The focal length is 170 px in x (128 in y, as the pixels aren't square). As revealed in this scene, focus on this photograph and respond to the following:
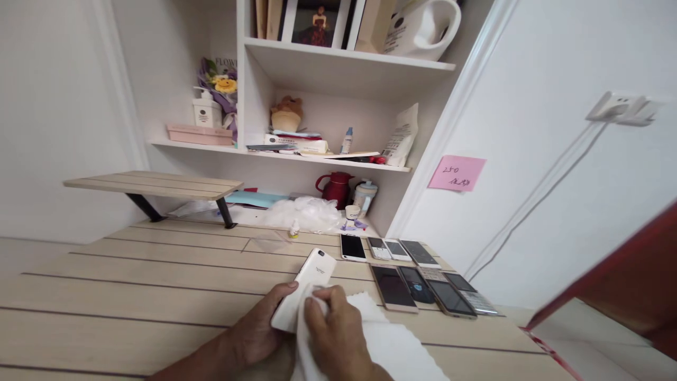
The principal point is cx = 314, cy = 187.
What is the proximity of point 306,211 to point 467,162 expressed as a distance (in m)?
0.585

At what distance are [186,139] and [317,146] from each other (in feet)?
1.554

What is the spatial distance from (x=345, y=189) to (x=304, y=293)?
638 mm

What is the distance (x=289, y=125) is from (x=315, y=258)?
658 mm

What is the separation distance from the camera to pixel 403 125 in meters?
0.589

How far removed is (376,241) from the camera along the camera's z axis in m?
0.599

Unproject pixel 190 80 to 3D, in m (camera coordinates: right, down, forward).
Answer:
(-0.452, -0.516, 0.610)

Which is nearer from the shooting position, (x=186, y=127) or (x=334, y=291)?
(x=334, y=291)

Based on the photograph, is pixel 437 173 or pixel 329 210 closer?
pixel 437 173

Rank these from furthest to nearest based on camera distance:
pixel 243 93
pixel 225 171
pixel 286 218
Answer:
pixel 225 171 → pixel 286 218 → pixel 243 93

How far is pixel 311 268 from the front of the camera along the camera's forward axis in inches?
11.82

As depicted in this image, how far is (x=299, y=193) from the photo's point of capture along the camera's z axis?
38.44 inches

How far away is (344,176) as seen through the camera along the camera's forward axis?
2.691ft

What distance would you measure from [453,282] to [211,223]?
773 mm

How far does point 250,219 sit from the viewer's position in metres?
0.681

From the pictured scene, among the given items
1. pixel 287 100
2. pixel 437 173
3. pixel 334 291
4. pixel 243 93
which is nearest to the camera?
pixel 334 291

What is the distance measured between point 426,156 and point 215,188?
1.988 ft

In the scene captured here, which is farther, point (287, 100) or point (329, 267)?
point (287, 100)

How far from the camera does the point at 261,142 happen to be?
27.58 inches

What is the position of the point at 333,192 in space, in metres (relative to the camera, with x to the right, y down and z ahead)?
(0.096, 0.036, 0.846)

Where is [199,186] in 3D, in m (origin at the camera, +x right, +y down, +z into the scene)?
(-0.297, -0.003, 0.430)

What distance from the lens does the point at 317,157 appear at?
21.69 inches

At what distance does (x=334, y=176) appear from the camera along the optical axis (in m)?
0.823
